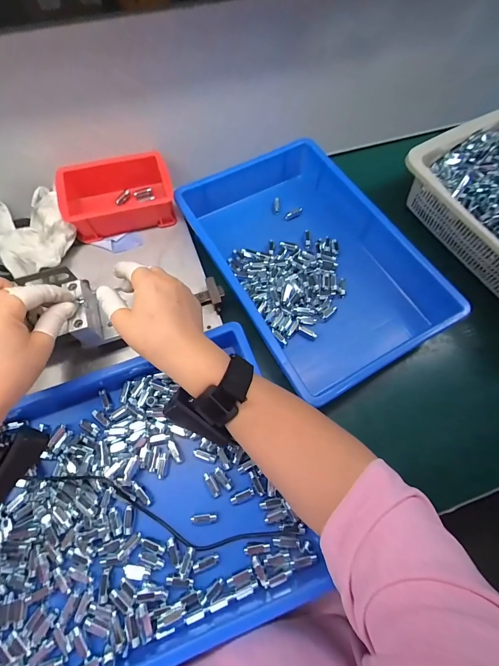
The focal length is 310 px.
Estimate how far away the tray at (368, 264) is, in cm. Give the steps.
Edge pixels: (258, 158), (391, 363)
Physical span ≈ 36.0 cm
Apparent span = √((391 − 258)² + (363 − 158)²) = 244 px
Distance from the camera = focal length × physical span ÷ apparent span = 310 × 36.0 ÷ 244 = 45.7 cm
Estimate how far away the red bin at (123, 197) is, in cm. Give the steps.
Edge pixels: (59, 209), (172, 185)
Physical span ≈ 17.0 cm
Apparent span = √((172 − 59)² + (209 − 185)²) = 116 px
Distance from the camera = focal length × physical span ÷ apparent span = 310 × 17.0 ÷ 116 = 45.4 cm
